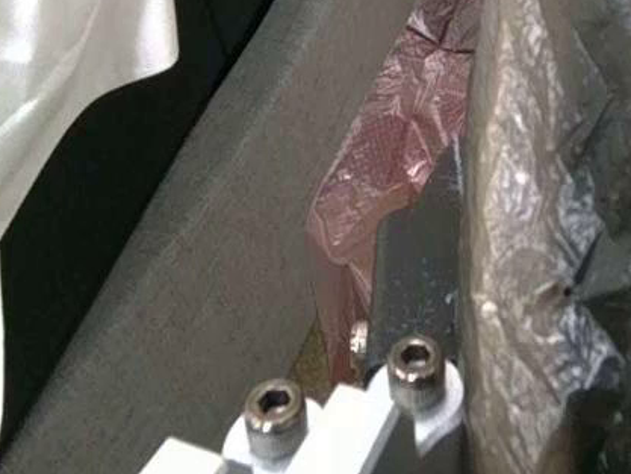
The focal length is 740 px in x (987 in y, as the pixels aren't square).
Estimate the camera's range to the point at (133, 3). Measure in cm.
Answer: Depth: 35.7 cm.
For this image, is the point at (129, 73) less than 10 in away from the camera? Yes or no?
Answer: No.
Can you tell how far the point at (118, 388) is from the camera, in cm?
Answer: The depth is 52.2 cm.
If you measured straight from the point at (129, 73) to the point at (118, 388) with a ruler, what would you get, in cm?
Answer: They're about 20.3 cm apart.
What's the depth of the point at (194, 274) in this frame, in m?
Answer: Roughly 0.562 m from the viewpoint.
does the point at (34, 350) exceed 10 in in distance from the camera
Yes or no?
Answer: Yes.
